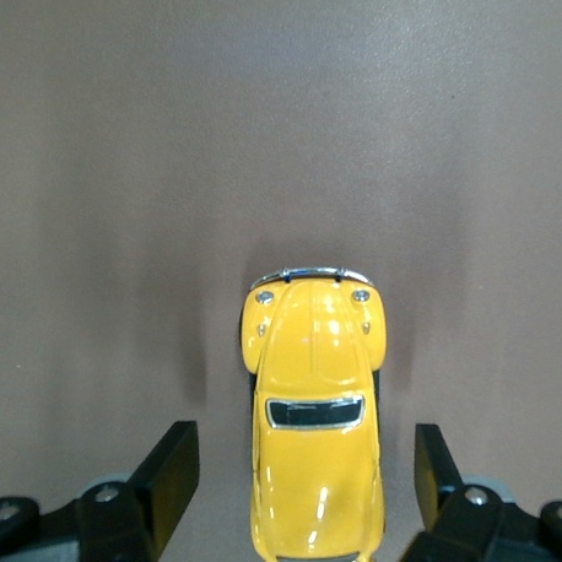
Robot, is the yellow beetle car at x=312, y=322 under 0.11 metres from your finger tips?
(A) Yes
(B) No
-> A
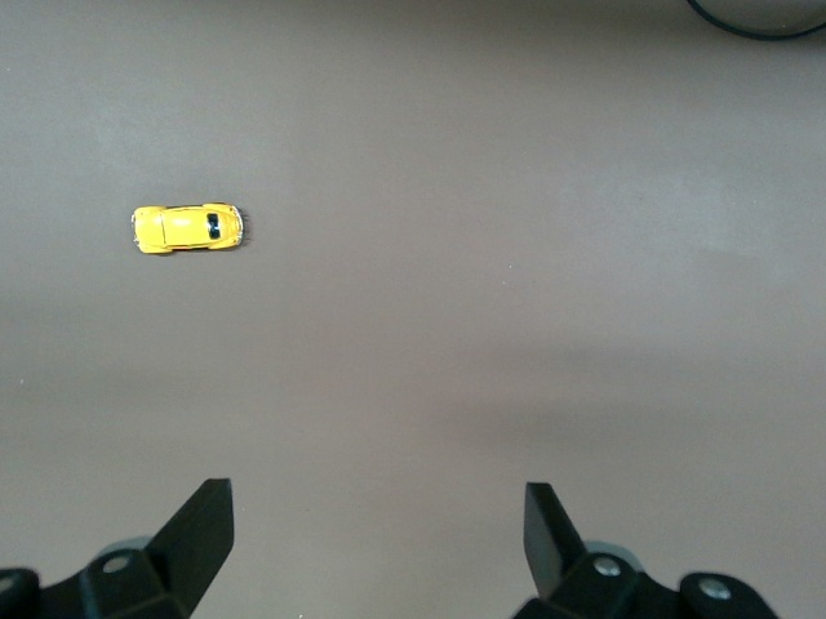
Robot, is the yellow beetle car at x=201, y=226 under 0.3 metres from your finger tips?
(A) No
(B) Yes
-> A
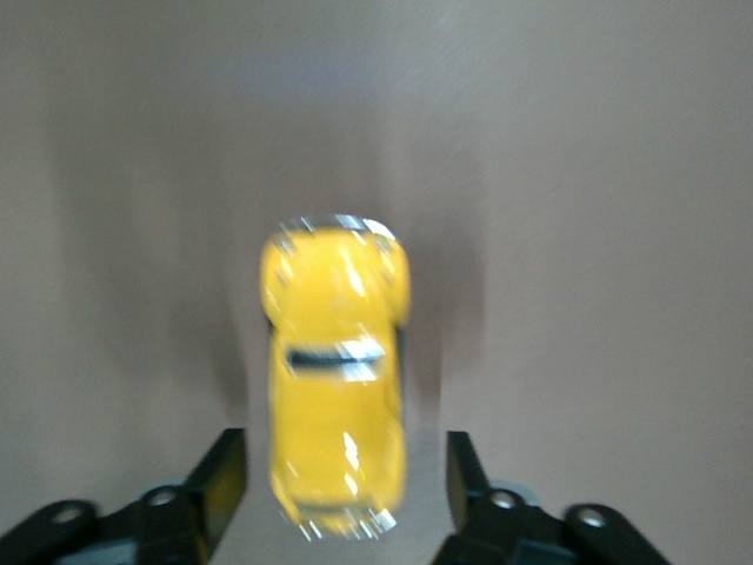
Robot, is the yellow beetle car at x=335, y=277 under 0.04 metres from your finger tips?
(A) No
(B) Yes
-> A
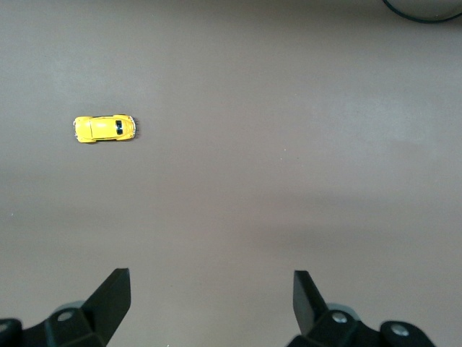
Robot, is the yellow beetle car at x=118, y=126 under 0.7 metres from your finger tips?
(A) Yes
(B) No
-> A
